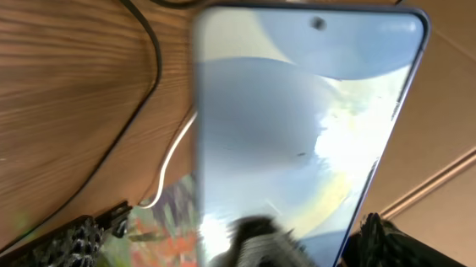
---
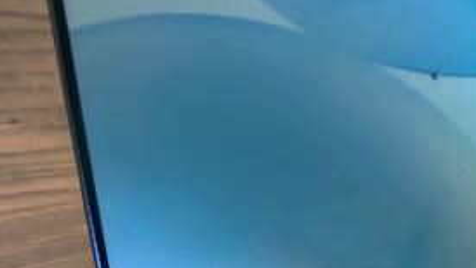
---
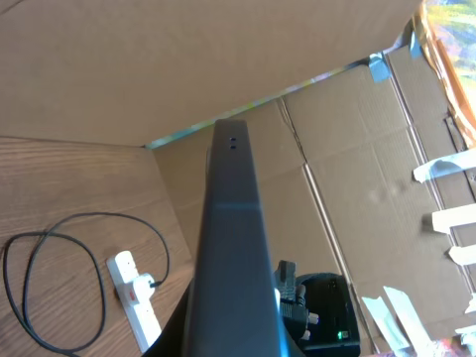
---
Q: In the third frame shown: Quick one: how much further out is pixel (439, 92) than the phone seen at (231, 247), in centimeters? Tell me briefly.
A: 80.3 cm more distance.
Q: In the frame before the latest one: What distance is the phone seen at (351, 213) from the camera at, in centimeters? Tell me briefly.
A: That's 7.4 cm.
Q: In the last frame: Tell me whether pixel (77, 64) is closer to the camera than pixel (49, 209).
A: yes
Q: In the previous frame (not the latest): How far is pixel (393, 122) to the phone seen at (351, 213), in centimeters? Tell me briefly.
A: It comes to 1.4 cm.
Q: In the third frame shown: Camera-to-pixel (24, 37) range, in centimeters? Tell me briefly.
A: I'd say 32.3 cm.
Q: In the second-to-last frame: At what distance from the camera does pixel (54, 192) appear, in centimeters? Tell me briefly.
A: 26.3 cm or so.
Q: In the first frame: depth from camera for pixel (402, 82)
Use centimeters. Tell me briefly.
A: Looks like 9.7 cm.
